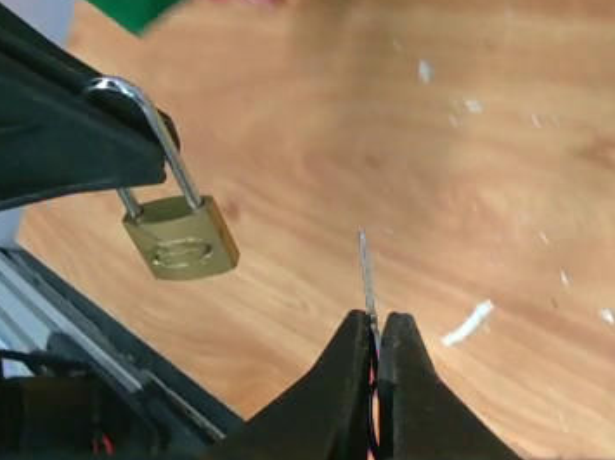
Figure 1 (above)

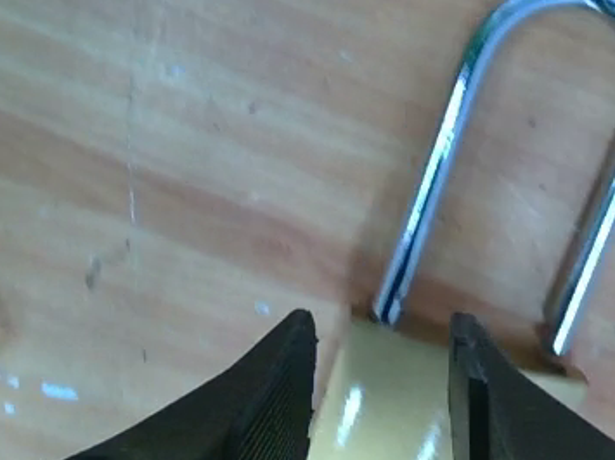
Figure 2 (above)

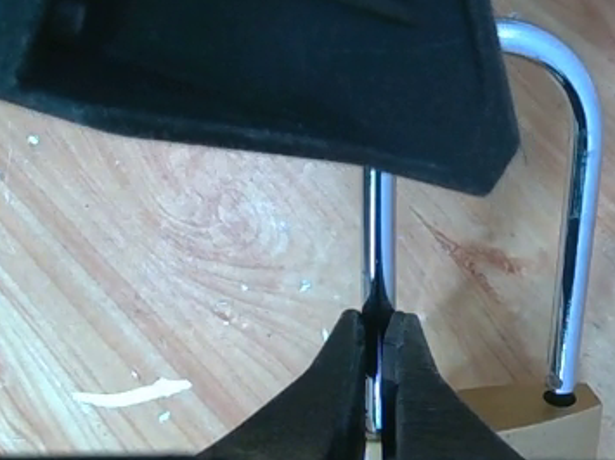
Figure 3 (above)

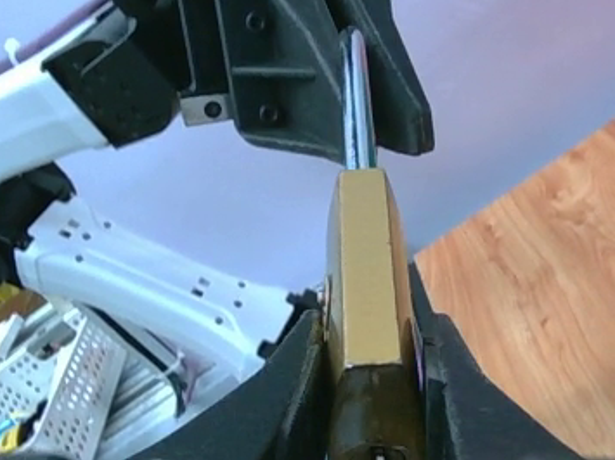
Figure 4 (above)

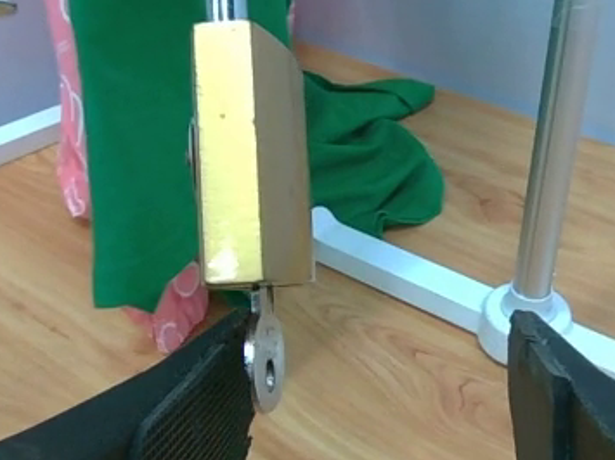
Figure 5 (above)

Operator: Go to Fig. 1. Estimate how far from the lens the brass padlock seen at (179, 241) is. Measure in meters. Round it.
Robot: around 0.24 m
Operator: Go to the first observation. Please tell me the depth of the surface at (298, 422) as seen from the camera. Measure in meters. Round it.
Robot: around 0.09 m
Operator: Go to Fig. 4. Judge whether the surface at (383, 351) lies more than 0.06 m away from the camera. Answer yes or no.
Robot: yes
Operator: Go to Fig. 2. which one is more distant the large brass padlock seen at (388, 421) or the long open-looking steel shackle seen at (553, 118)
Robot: the large brass padlock
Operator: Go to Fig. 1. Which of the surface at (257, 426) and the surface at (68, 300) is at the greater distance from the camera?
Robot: the surface at (68, 300)
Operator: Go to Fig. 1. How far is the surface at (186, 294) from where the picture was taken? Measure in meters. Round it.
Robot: around 0.53 m
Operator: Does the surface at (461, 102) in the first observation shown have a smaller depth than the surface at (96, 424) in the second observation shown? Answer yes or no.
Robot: no
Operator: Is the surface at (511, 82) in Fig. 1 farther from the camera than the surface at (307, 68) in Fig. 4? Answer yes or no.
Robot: yes
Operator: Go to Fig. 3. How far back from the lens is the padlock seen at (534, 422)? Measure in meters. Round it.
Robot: around 0.16 m
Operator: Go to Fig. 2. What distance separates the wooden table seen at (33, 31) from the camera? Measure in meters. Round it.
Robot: around 0.16 m
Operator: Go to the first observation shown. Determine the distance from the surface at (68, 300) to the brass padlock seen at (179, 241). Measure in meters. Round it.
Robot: around 0.46 m
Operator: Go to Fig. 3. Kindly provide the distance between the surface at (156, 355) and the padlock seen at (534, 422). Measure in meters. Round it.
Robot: around 0.10 m
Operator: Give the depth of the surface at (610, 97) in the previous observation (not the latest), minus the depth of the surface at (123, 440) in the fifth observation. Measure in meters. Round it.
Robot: 0.70 m
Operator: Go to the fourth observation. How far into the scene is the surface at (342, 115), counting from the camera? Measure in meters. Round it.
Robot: around 0.20 m
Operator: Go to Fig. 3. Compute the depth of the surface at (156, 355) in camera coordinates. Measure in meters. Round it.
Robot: around 0.21 m
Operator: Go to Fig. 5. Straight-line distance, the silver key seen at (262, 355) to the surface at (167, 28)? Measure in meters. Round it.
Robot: around 0.24 m
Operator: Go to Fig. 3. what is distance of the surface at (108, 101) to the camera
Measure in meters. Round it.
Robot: around 0.09 m
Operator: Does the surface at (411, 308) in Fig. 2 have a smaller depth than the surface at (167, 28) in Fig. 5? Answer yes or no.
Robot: yes
